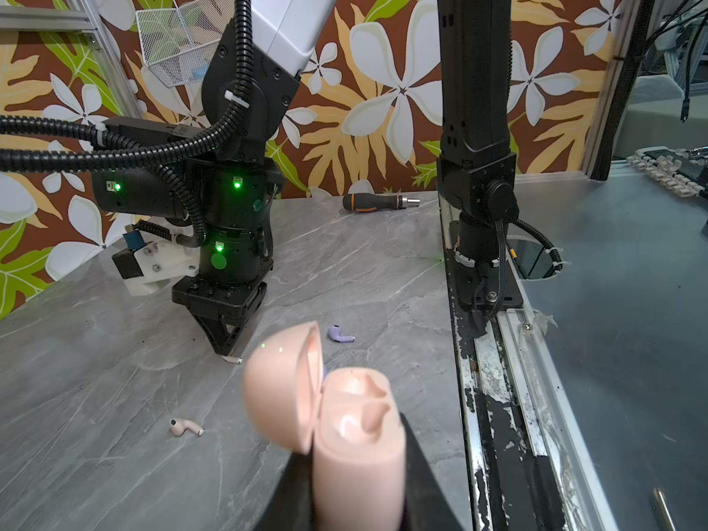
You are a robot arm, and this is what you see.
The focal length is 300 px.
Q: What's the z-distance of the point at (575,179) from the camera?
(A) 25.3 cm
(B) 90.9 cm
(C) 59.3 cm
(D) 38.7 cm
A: C
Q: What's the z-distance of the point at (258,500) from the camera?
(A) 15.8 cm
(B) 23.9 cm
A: B
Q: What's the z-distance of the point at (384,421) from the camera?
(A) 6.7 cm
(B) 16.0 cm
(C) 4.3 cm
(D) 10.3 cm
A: A
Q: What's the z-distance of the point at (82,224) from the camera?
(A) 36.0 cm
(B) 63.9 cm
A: B
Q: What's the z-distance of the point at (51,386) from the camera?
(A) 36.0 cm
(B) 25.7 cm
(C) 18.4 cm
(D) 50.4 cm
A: A
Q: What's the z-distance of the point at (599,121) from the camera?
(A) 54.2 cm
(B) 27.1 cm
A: A
